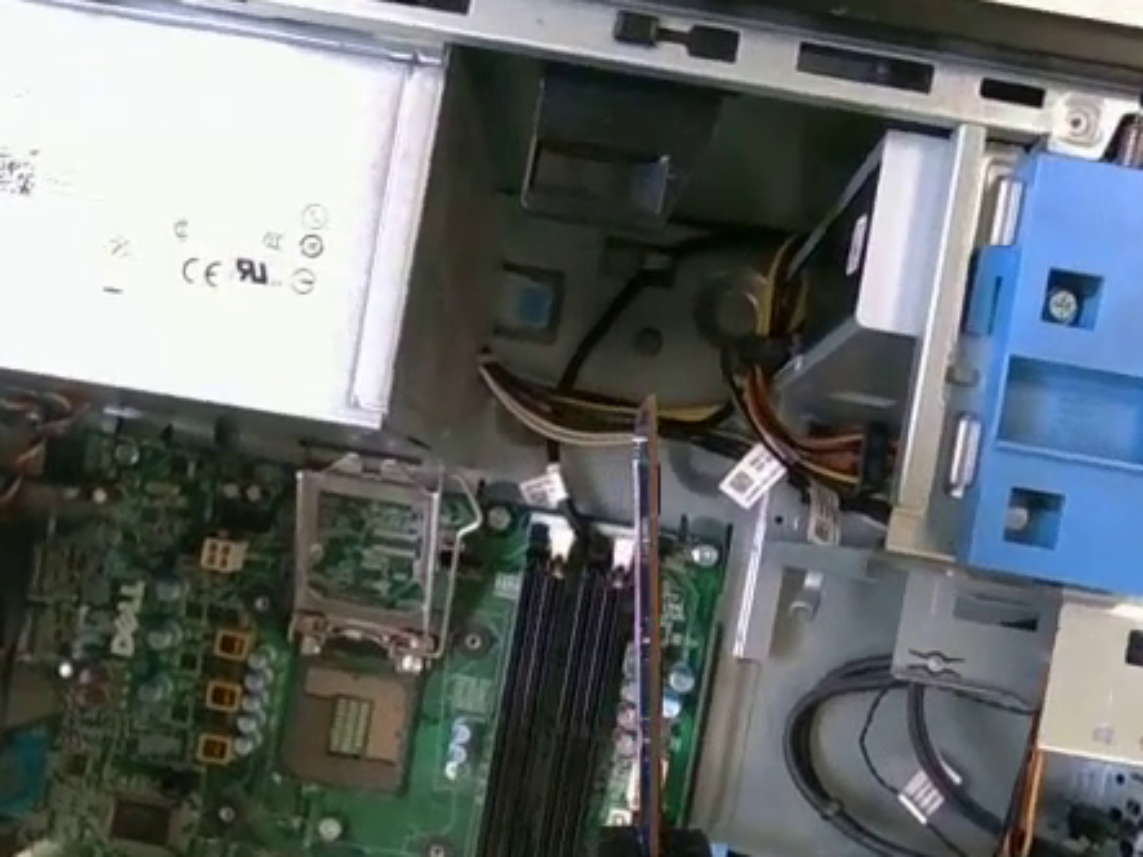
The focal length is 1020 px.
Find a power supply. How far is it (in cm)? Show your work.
Position in the image: (114, 200)
Endpoints: (122, 390), (182, 13)
Apparent span = √((182 − 122)² + (390 − 13)²) = 382 px
True span ≈ 7.9 cm
Distance from the camera = focal length × true span ÷ apparent span = 1020 × 7.9 ÷ 382 = 21.1 cm
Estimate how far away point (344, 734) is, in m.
0.355
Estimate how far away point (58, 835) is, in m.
0.359
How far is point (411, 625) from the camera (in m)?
0.350
